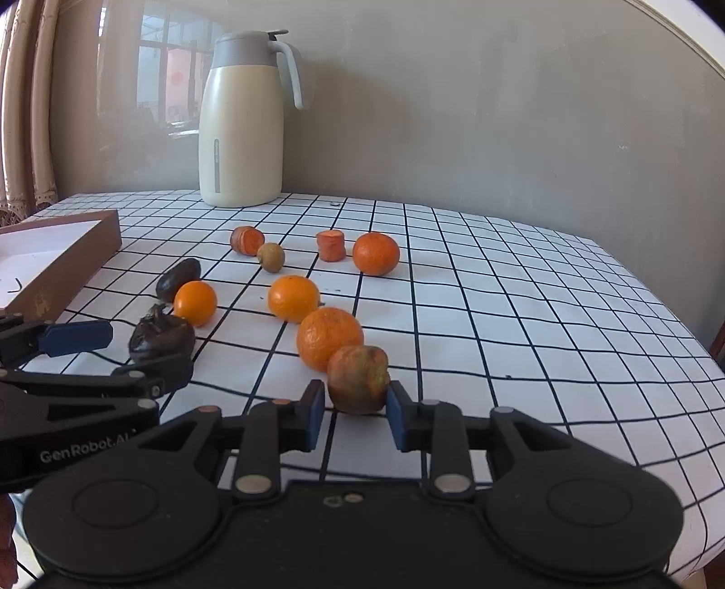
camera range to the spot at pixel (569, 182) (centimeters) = 50.0
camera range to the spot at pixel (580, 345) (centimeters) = 24.2
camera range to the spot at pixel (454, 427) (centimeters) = 8.2
